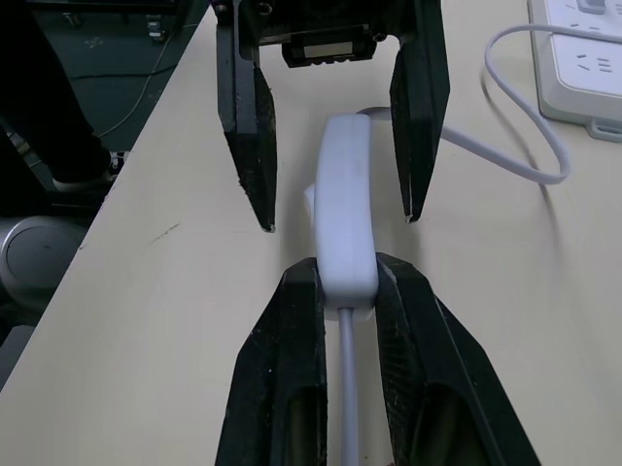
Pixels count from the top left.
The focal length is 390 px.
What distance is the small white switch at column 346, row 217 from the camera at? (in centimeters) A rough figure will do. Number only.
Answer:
9
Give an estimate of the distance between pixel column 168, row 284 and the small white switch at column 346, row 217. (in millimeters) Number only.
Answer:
130
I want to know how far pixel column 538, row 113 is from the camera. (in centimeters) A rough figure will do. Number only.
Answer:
27
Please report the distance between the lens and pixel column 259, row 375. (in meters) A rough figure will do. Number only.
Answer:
0.06
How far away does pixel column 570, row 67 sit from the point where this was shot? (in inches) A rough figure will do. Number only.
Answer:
10
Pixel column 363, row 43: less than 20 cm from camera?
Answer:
yes
